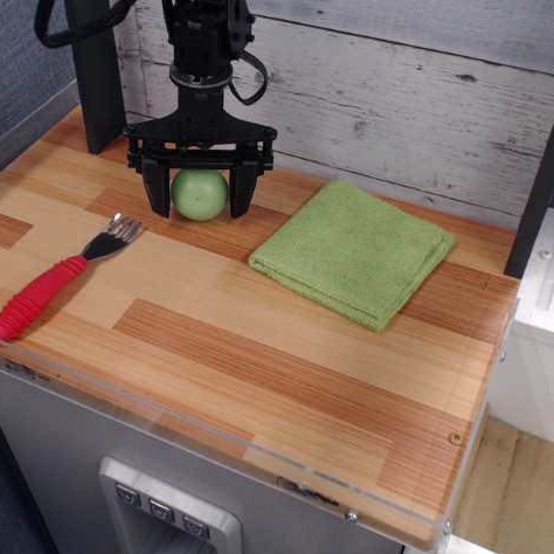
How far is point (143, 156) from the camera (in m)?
0.479
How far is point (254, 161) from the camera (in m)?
0.481
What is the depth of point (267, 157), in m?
0.490
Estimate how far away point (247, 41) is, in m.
0.446
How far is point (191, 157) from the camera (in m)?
0.487
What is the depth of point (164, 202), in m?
0.503
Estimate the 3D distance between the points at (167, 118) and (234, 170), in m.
0.058
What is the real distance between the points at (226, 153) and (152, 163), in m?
0.052
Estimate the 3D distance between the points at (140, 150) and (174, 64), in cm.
6.8
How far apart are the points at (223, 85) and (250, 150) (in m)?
0.058
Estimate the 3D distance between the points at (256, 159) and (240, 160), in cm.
1.2
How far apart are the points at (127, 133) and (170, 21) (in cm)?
8.0
